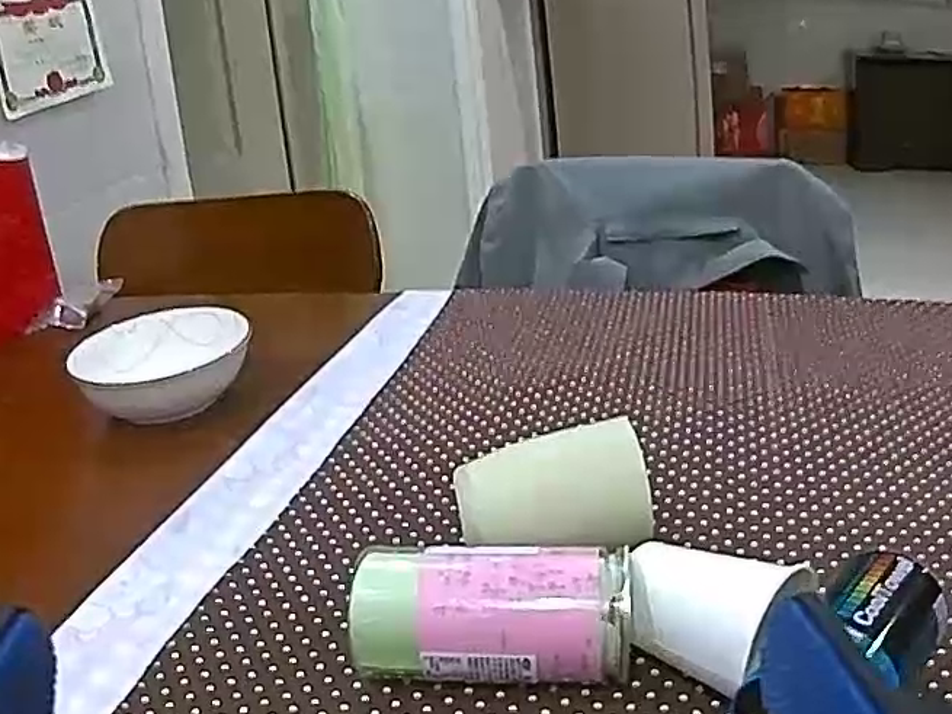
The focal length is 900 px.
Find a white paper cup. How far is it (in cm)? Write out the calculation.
Location: (577, 486)
Opposite edges: (460, 514), (647, 476)
Size in the image = sqrt((647 - 460)^2 + (514 - 476)^2) = 191 px
True size: about 10.5 cm
Distance from the camera = focal length * true size / size in the image = 900 * 10.5 / 191 = 49.5 cm
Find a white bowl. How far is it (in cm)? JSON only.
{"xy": [124, 380], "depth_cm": 79.2}
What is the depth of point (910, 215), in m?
3.461
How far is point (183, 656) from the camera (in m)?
0.468
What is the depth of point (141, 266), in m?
1.240
